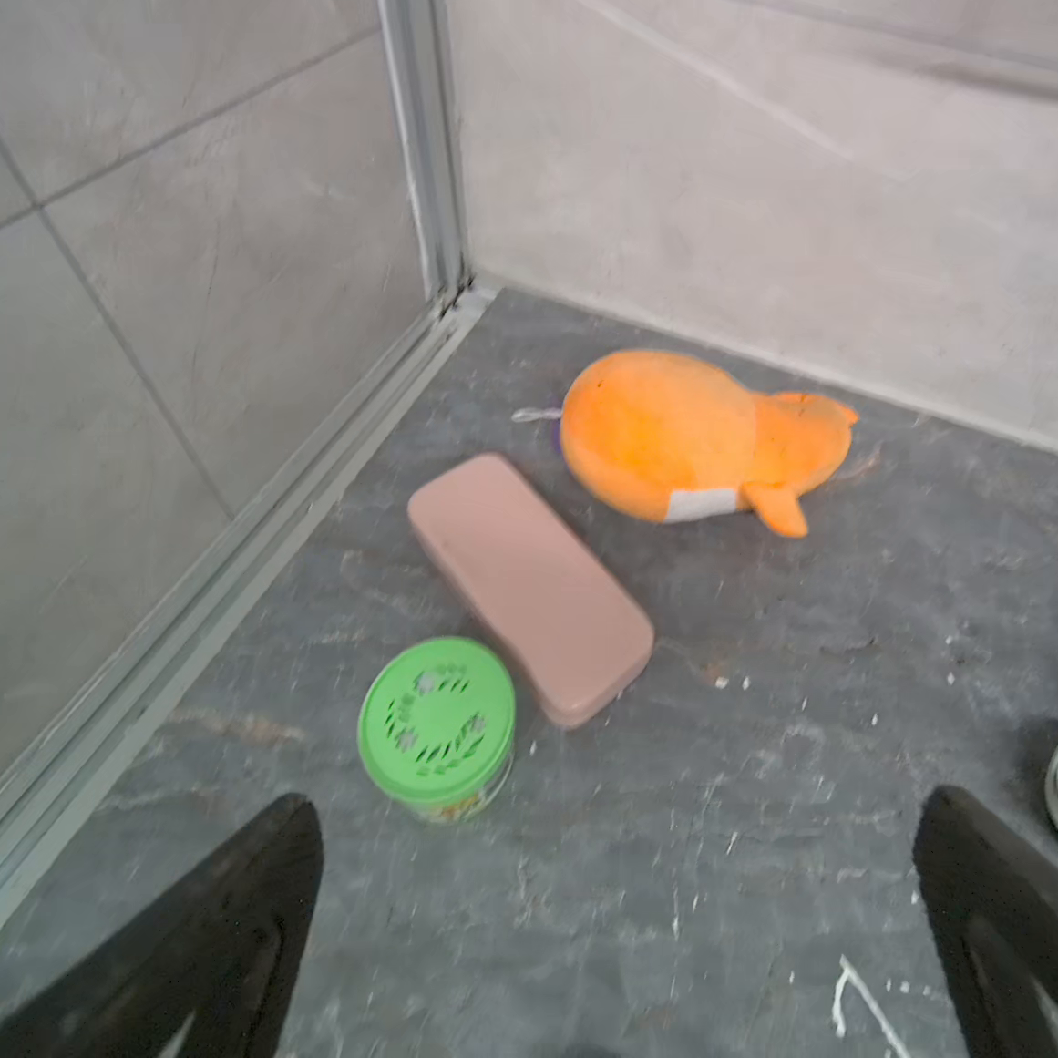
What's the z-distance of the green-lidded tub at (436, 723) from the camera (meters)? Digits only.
0.273

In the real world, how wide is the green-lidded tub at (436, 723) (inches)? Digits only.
2.8

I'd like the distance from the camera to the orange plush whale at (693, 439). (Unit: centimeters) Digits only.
35.6

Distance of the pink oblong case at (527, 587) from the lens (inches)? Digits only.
13.4

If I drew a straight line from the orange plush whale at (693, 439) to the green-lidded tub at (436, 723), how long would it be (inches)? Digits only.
7.7

